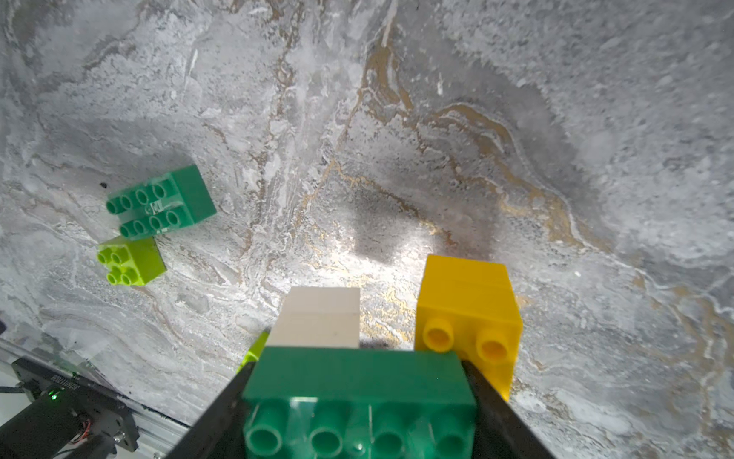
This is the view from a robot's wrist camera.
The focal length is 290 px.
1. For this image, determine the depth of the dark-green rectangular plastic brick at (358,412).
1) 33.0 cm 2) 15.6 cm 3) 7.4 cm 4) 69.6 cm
3
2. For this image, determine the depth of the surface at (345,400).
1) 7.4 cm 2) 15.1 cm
1
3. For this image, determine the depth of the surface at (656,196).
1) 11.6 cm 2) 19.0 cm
1
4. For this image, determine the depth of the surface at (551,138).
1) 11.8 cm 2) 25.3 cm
1
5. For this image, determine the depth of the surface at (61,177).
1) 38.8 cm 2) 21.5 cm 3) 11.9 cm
2
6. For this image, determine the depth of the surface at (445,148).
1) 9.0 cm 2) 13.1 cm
2
